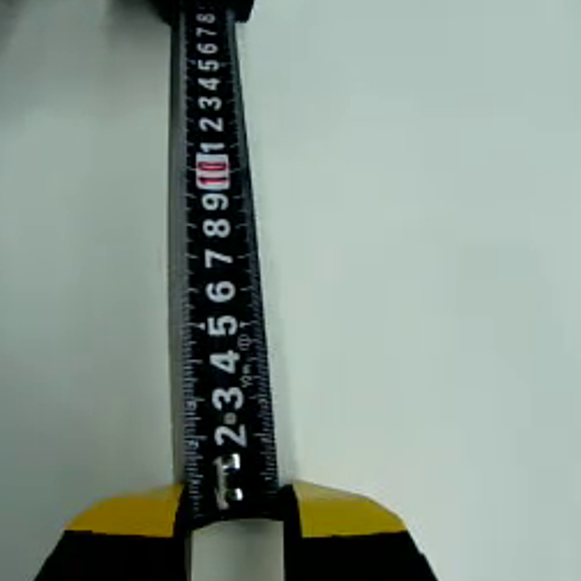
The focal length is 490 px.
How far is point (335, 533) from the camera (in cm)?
8.0
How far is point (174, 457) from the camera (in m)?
0.128
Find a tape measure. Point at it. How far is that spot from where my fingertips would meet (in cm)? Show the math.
Where the fingertips would meet: at (236, 480), depth ≈ 12.5 cm
Tape measure: at (231, 469), depth ≈ 11.5 cm
Ahead = object depth - fingertip depth = 11.5 - 12.5 = -1.0 cm
Right of the fingertips ≈ -0.2 cm
Down from the fingertips ≈ -0.9 cm
Distance = sqrt(ahead^2 + right^2 + down^2) = sqrt((-1.0)^2 + (-0.2)^2 + (-0.9)^2) = 1.4 cm
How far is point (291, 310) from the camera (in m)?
0.145
